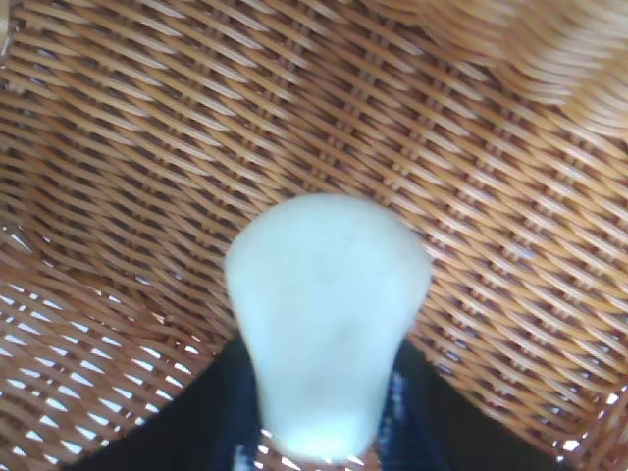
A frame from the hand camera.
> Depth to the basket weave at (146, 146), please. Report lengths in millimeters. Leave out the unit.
156
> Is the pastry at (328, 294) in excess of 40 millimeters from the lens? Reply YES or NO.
YES.
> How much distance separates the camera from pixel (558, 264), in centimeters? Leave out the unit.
15.3
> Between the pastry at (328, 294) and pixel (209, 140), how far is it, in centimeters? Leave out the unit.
7.9
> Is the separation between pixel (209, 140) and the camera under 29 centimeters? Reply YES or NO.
YES.
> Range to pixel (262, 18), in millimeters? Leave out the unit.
143
